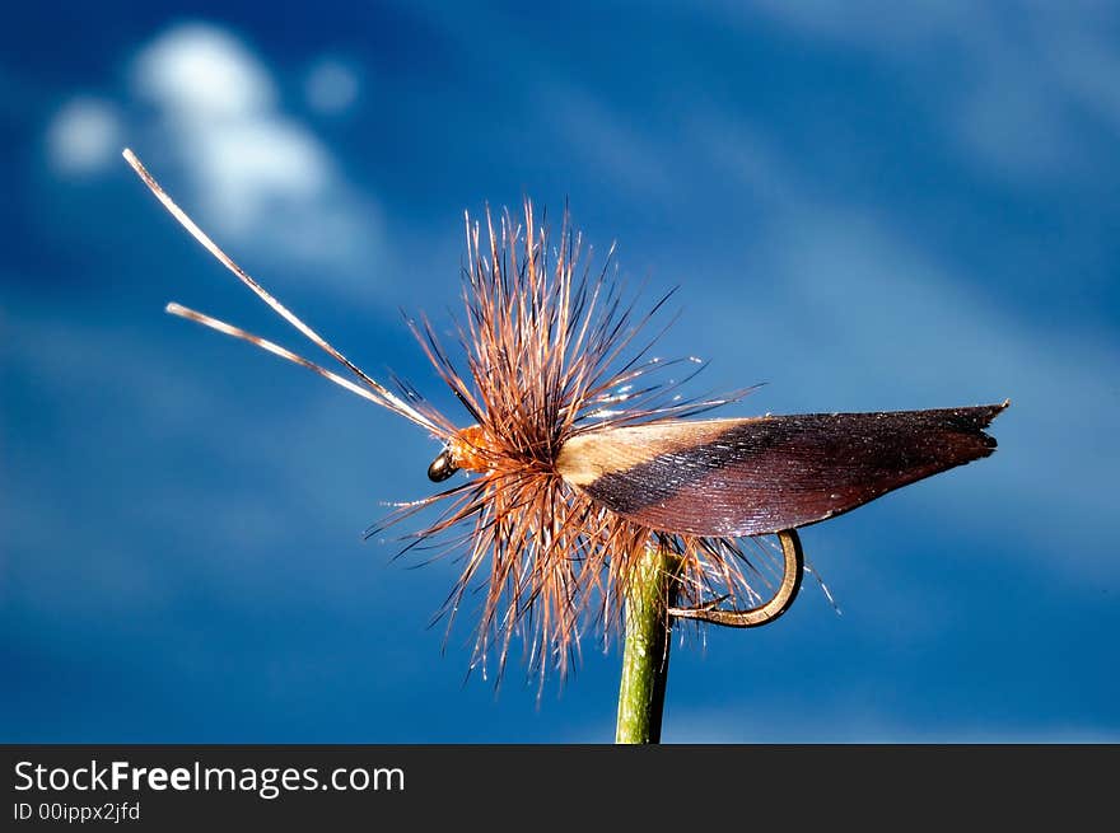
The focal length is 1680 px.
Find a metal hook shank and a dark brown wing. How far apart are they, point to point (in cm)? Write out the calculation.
Metal hook shank: at (765, 608), depth: about 5.6 cm
Dark brown wing: at (766, 467), depth: about 5.0 cm
Gap across the image: about 0.5 cm
Depth gap = 5.6 - 5.0 = 0.6 cm
Distance = sqrt(gap across the image^2 + depth gap^2) = sqrt(0.5^2 + 0.6^2) = 0.8 cm
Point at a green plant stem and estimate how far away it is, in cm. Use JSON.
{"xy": [645, 650], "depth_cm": 5.8}
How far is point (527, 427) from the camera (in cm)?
5.8
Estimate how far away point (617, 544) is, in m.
0.057
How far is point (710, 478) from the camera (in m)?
0.050
